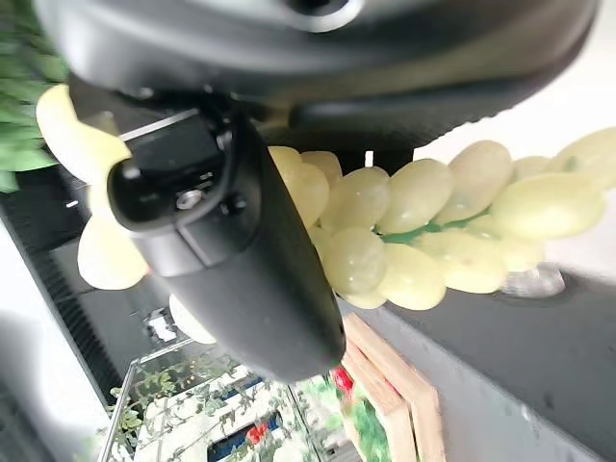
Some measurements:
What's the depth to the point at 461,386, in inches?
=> 20.1 inches.
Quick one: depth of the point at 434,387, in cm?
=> 60.4 centimetres.
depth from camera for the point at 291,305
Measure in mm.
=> 71 millimetres.
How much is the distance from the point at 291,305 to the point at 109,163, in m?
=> 0.054 metres.
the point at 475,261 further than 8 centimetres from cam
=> Yes.
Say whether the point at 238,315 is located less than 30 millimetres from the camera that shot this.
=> No.
